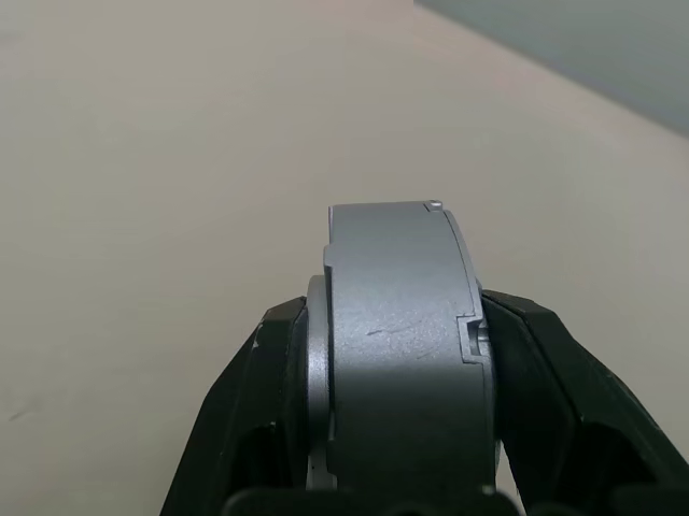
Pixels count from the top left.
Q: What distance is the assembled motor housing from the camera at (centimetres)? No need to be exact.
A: 8cm
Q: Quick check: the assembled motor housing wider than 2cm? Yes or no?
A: yes
